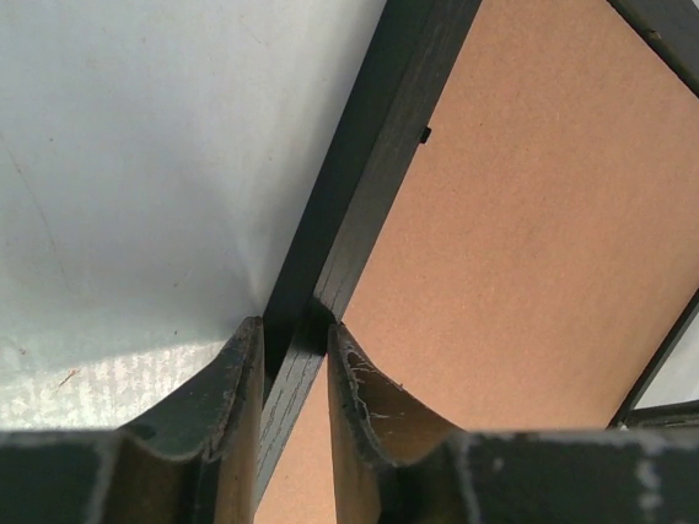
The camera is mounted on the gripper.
**Question:** Out of the point at (533,1) and the point at (661,296), which one is the farther away?
**Answer:** point at (661,296)

**Question:** Is the point at (125,61) nearer to the point the photo was taken from than the point at (574,80)?
**Answer:** yes

**Question:** What's the camera depth reading for the point at (426,156)? Use millimeters. Just the number.
**Answer:** 152

**Question:** Estimate how far from the lens the point at (78,112) is. Use millimeters. Just the number.
**Answer:** 97

**Question:** Checking: how far is the point at (292,506) from my camera right now? Use millimeters. Just the number.
**Answer:** 185

**Question:** Please determine how far apart the point at (533,1) and the point at (574,80) are. Use millimeters. Just the number.
**Answer:** 38

**Question:** Any idea how far the point at (78,112) is from the point at (426,156)? Use millimeters. Just the number.
**Answer:** 92

